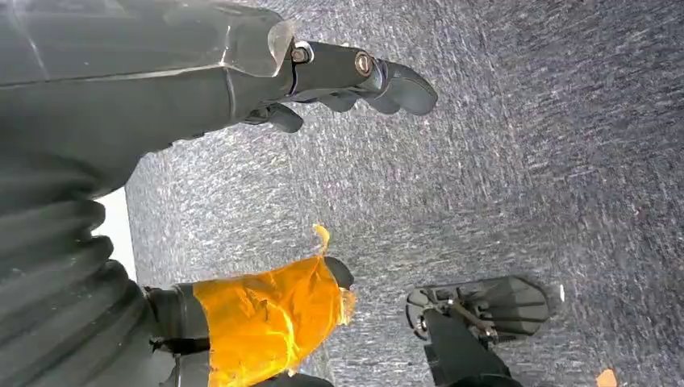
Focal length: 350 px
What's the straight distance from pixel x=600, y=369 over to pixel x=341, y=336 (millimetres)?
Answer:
approximately 442 millimetres
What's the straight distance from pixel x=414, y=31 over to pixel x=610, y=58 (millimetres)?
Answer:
approximately 299 millimetres
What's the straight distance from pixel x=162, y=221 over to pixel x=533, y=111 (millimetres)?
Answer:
approximately 1037 millimetres
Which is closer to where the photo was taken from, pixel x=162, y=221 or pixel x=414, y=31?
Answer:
pixel x=414, y=31
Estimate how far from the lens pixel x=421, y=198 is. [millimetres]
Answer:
approximately 614 millimetres
